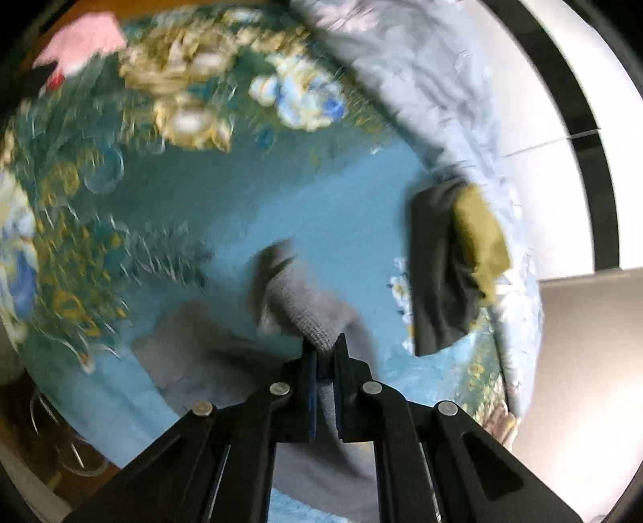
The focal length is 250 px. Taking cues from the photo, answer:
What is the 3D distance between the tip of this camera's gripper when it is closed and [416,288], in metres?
0.112

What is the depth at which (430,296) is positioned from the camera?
0.642 ft

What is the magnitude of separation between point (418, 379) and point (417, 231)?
0.450 feet

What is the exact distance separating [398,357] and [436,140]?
0.205 meters

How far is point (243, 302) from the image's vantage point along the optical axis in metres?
0.163

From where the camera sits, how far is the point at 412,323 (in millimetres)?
204

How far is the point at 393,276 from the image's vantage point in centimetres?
19.7

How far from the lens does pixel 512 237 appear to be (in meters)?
0.223

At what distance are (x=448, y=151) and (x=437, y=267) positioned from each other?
117mm

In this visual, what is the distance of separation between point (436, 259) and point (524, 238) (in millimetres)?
165

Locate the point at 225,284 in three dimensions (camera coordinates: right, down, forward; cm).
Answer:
(-6.3, 0.5, 16.0)

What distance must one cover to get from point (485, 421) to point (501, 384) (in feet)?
0.204

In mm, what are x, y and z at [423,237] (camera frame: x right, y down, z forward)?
(89, -34, 195)

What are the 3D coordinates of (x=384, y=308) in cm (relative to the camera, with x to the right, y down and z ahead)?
(5.3, 2.5, 19.5)

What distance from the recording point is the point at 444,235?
0.189 meters

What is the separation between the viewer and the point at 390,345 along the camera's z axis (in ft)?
0.646

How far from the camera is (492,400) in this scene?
0.263m

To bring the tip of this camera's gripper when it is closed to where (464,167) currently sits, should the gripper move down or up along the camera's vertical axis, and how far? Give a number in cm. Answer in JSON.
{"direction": "up", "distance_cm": 14.6}

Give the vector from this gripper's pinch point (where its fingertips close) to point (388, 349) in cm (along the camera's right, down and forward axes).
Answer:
(5.9, 2.6, 6.6)

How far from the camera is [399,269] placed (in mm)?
198

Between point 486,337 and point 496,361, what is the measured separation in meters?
0.058
